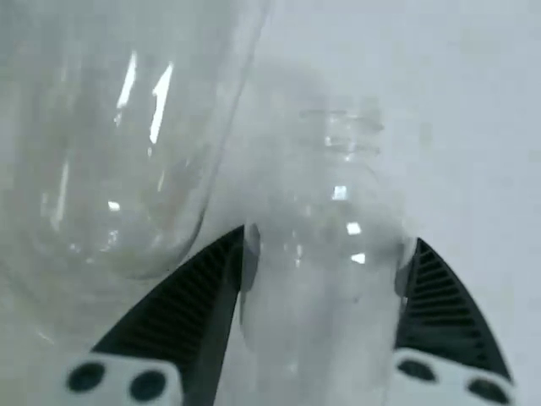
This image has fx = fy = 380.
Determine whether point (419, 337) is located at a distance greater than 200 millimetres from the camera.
No.
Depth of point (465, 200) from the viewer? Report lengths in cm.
16.3 centimetres.
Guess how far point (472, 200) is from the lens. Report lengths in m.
0.163 metres.
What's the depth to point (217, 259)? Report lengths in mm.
117 millimetres.
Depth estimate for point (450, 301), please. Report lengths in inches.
3.8 inches.
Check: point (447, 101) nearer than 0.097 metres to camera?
No.
